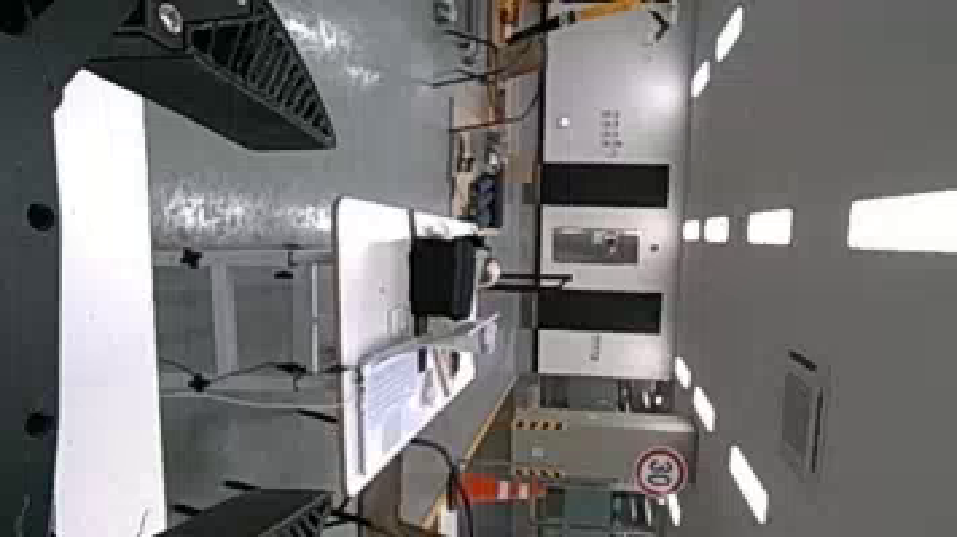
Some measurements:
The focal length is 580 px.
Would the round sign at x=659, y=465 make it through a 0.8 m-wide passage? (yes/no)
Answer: Yes.
